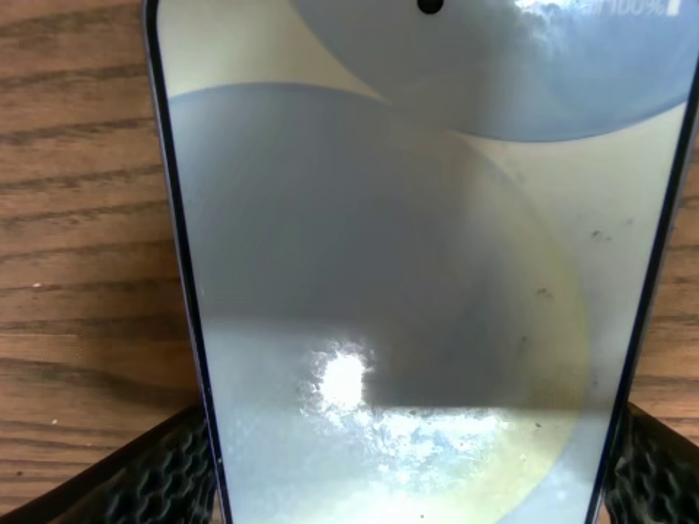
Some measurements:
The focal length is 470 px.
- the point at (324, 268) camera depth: 0.07m
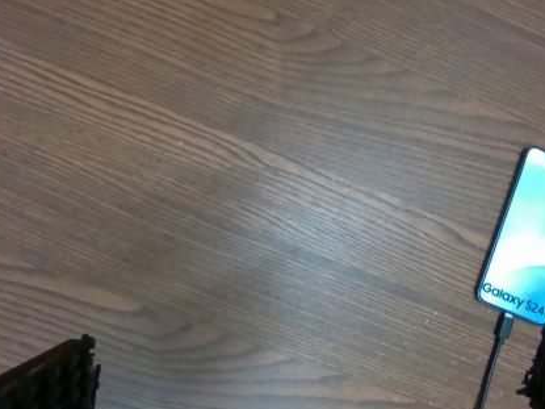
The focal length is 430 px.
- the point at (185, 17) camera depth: 0.39m
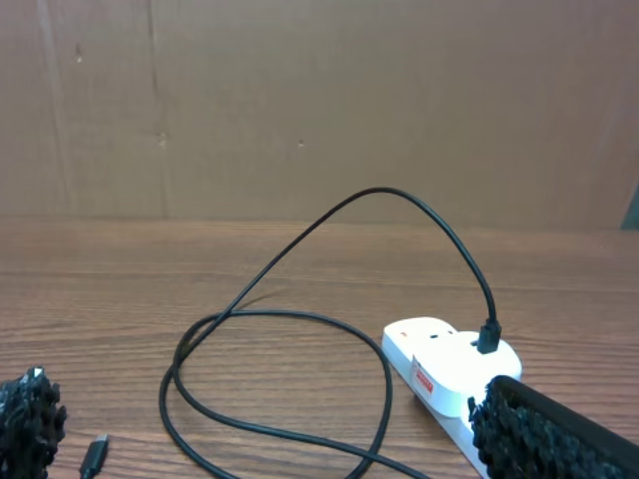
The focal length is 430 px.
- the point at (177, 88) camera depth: 0.55m
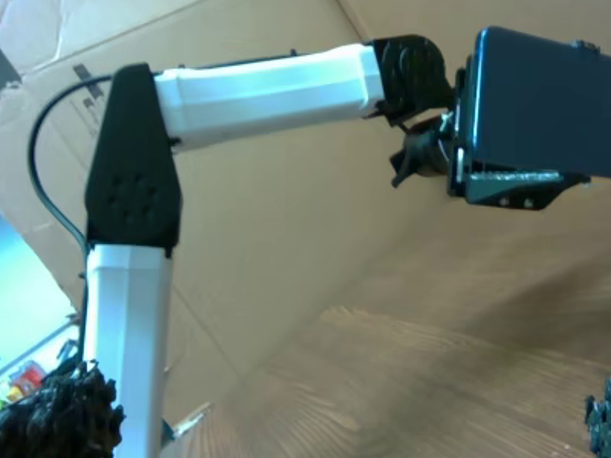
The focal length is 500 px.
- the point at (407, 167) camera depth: 0.45m
